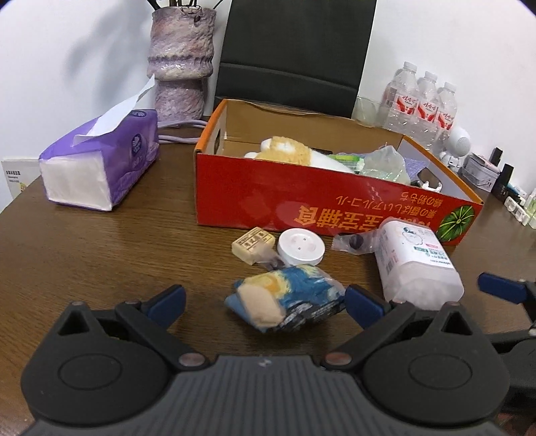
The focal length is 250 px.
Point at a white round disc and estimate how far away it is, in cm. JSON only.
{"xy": [300, 249], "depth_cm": 21.0}
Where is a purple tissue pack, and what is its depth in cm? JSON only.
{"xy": [100, 160], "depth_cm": 18.5}
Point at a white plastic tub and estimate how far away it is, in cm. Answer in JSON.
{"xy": [415, 258], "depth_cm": 16.8}
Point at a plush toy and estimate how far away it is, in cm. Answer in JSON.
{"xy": [284, 151], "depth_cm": 25.1}
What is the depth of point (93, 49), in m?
0.413
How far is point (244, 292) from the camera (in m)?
0.142
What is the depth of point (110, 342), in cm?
5.7
